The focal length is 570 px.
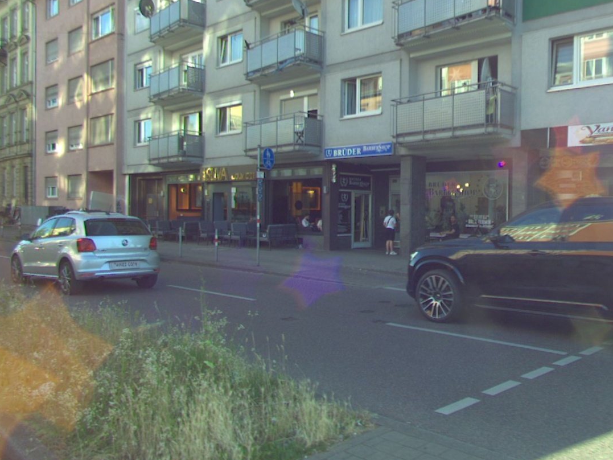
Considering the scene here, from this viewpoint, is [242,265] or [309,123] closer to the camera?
[242,265]

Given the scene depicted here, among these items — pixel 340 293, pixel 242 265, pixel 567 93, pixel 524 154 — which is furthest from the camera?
pixel 242 265

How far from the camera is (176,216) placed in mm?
28597

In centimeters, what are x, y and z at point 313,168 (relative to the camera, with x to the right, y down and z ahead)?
(30, -215, 2049)

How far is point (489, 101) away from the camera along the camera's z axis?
14.9 m

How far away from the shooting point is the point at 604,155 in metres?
15.4

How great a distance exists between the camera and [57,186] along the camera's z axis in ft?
124

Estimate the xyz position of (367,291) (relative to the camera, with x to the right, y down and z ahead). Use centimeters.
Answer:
(125, 119, 1139)

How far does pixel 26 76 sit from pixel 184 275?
33068 millimetres

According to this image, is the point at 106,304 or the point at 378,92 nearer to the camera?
the point at 106,304

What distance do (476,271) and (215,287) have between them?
19.7 ft

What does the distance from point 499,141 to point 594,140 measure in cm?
255

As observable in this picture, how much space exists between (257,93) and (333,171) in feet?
17.0

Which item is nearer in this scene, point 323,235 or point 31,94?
point 323,235

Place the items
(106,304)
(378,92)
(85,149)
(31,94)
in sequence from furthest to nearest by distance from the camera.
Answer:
(31,94) > (85,149) > (378,92) > (106,304)

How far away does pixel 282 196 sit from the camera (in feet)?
86.4

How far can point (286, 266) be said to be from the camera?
52.6ft

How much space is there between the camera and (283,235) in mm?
20825

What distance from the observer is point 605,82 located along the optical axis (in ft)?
41.0

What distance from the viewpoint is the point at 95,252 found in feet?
33.7

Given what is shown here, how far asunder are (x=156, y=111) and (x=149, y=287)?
18590 millimetres

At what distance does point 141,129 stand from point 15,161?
59.9ft

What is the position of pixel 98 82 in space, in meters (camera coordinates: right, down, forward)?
(-11.43, -8.02, 32.94)
